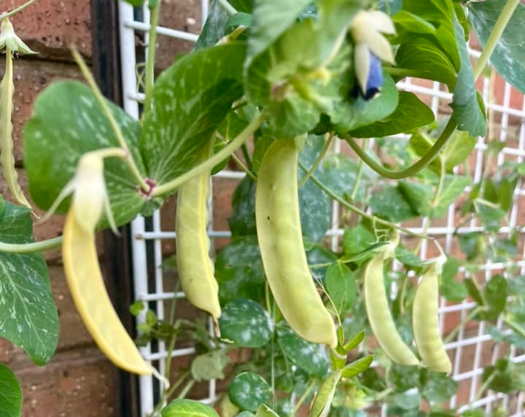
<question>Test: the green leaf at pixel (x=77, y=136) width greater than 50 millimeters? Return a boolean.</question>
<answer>false</answer>
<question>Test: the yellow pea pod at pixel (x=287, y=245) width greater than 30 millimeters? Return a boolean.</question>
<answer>false</answer>
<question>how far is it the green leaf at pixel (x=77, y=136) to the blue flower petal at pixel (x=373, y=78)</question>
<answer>approximately 9.4 centimeters</answer>
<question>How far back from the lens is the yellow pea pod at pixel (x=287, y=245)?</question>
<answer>approximately 26.4 centimeters</answer>
